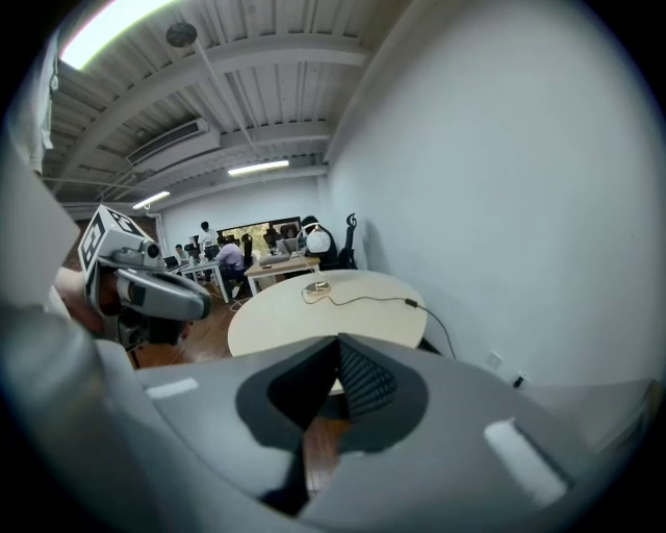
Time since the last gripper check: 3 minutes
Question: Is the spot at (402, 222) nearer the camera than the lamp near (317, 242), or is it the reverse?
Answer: lamp near (317, 242)

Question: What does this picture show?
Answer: It shows a wide-angle view over gripper jaws of an office with a pale round table, a cable on it, and people at desks in the background.

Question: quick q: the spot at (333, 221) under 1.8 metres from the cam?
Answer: No.

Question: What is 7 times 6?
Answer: It is 42.

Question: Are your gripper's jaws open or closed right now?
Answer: The jaws look slightly open, with a gap between them.

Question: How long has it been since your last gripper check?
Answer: It has been 3 minutes since the last gripper check.

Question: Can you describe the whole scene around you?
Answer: You are in an office with white walls, a beamed ceiling with bright strip lights, and a wooden-looking floor. A pale round table with a cable on it stands ahead, and people are gathered around desks farther back. On the left, a hand is holding a grey device with a black-and-white marker cube on it.

